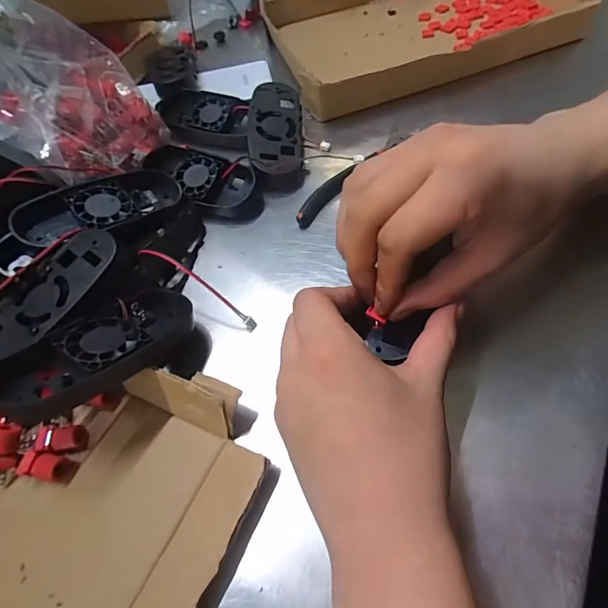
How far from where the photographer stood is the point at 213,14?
21.60 inches

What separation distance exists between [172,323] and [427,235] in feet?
0.60

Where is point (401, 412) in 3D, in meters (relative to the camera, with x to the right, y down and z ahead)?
(0.042, 0.046, 0.155)

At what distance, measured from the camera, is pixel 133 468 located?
230 millimetres

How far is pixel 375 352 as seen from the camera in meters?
0.22

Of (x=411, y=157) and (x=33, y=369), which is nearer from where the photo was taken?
(x=411, y=157)

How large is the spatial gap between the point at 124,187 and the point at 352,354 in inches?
9.91

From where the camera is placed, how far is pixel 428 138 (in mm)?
193

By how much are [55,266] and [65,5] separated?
1.324 ft

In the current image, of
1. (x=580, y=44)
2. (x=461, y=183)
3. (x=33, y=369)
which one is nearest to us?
(x=461, y=183)

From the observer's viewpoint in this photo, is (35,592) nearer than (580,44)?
Yes

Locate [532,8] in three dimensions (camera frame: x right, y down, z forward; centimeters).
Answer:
(26.6, -33.8, 45.2)

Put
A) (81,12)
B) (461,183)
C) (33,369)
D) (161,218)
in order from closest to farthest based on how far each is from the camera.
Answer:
(461,183), (33,369), (161,218), (81,12)

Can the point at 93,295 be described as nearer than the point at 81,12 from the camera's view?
Yes

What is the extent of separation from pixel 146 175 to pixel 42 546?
26.6 cm

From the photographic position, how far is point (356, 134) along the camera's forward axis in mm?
386

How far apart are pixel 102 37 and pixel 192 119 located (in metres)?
0.23

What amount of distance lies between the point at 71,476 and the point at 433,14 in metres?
0.60

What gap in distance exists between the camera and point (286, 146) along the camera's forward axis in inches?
14.12

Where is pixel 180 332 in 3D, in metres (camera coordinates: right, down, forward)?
(-0.084, 0.022, 0.270)

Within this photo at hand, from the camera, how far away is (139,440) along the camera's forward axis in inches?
9.41

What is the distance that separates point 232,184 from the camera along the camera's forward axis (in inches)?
14.13

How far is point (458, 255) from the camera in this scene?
19.6 cm
